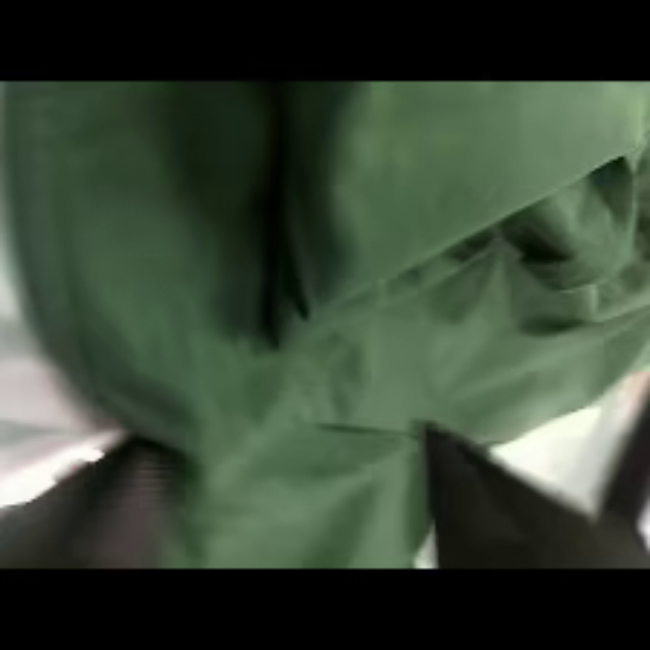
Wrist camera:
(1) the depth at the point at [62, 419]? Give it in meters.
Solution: 0.145
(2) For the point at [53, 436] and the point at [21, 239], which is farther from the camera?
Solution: point at [53, 436]
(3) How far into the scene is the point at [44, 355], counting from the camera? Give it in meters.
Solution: 0.135
